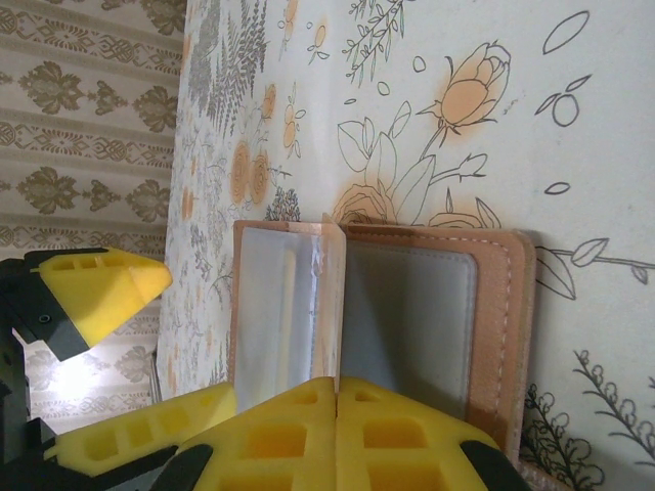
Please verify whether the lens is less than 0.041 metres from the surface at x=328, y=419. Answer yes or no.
no
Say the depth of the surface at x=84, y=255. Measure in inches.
8.6
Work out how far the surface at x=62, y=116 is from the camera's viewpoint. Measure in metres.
0.555
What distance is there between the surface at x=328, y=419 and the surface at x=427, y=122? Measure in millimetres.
72
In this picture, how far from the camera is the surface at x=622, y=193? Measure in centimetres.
6.0
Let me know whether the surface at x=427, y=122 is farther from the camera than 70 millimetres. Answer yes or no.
yes
